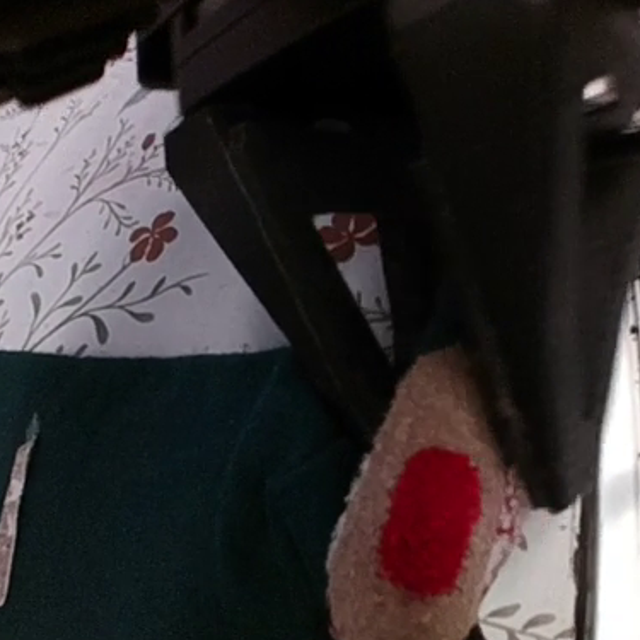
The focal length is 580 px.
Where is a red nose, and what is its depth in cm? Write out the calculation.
Location: (436, 497)
Edge pixels: (390, 508), (469, 535)
Size in pixels = sqrt((469 - 390)^2 + (535 - 508)^2) = 83 px
Physical size ≈ 1.2 cm
Distance from the camera = focal length * physical size / size in pixels = 580 * 1.2 / 83 = 8.4 cm
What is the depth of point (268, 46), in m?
0.077
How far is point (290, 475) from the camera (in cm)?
11.6
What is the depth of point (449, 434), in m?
0.085
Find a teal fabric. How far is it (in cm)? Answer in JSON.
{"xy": [183, 504], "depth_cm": 12.0}
